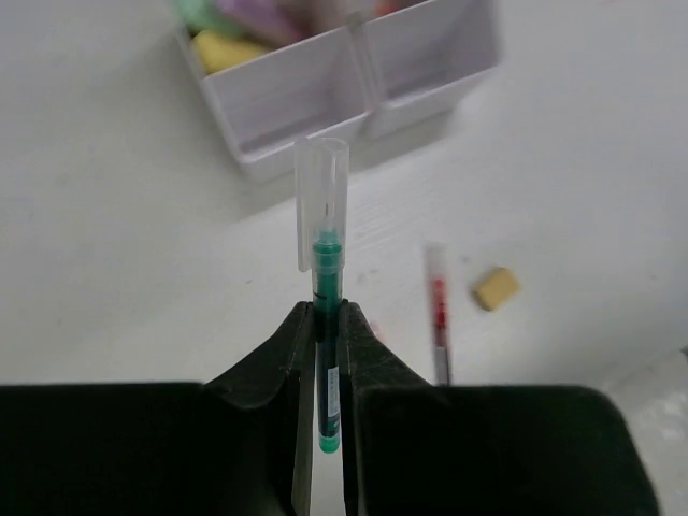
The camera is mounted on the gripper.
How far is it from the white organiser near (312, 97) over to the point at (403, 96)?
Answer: roughly 0.078 m
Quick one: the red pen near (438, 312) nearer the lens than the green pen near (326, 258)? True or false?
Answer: false
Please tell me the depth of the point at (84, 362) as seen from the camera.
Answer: 0.302 m or so.
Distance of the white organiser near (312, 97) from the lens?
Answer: Maybe 0.322 m.
